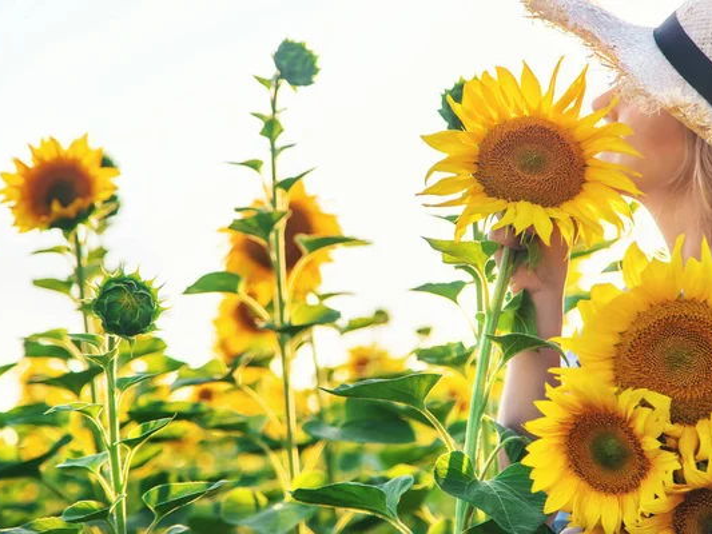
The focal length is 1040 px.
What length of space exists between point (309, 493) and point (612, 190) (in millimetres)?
525

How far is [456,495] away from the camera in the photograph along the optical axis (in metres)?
1.18

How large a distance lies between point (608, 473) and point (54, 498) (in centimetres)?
189

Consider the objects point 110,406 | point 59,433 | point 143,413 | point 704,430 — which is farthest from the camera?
point 59,433

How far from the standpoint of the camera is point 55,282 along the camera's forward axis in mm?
2096

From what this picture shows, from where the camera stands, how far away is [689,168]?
160 centimetres

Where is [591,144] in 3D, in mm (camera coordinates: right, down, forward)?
(284, -148, 1256)

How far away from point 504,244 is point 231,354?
138cm

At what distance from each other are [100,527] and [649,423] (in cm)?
130

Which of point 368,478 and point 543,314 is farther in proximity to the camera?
point 368,478

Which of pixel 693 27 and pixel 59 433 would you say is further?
pixel 59 433

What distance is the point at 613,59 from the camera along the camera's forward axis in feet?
4.69

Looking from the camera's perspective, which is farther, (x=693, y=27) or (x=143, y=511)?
(x=143, y=511)

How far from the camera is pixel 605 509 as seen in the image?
115cm

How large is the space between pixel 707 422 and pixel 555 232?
394 millimetres

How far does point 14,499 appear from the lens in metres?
2.86

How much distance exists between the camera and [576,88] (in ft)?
4.13

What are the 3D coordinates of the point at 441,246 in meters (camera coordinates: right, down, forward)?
(0.11, -0.03, 1.30)

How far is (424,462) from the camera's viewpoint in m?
2.21

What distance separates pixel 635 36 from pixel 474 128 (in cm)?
38

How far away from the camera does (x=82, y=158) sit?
2.35 meters

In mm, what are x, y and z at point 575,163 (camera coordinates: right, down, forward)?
(264, -125, 1253)

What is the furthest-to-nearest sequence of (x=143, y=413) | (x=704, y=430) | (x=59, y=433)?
(x=59, y=433), (x=143, y=413), (x=704, y=430)
